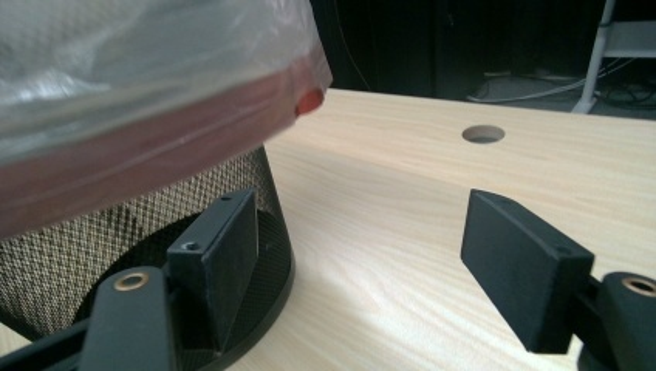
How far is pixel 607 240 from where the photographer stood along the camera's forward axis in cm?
25.8

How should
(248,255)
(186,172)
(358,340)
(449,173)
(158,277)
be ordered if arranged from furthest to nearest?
(449,173) → (358,340) → (186,172) → (248,255) → (158,277)

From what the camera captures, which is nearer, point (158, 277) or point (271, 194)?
point (158, 277)

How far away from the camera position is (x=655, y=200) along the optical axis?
0.281 meters

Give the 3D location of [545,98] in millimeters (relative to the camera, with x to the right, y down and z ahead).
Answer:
(1198, -479, 1835)

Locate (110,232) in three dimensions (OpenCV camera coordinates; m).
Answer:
(-0.109, 0.024, 0.168)

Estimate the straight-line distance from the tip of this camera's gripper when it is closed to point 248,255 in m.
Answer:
0.039

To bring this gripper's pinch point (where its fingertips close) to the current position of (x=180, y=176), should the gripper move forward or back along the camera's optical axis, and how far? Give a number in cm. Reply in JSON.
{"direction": "forward", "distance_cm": 3.5}

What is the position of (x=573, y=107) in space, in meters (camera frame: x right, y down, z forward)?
(1.242, -0.393, 1.686)

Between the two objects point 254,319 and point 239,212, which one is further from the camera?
point 254,319

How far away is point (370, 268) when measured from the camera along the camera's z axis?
286mm

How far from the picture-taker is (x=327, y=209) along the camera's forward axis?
36.3cm

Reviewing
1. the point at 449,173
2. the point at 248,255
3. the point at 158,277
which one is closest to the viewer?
the point at 158,277

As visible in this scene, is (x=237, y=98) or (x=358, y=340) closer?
(x=237, y=98)

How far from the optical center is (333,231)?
0.333m

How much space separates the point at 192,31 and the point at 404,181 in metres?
0.280

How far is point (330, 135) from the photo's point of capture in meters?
0.507

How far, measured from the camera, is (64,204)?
128mm

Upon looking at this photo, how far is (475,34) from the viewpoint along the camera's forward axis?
1714mm

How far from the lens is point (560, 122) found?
1.333 feet

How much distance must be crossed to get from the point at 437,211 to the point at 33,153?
0.972ft

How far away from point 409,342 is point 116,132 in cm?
21.0

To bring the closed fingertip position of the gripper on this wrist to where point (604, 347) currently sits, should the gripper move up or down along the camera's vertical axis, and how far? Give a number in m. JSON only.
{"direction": "down", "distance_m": 0.022}

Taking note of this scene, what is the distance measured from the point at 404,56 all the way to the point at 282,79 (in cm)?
157.0

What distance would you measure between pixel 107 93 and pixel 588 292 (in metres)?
0.158

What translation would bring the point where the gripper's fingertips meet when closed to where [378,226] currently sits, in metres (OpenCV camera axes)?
(0.040, 0.033, 0.212)

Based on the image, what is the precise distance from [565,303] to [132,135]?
14.8 cm
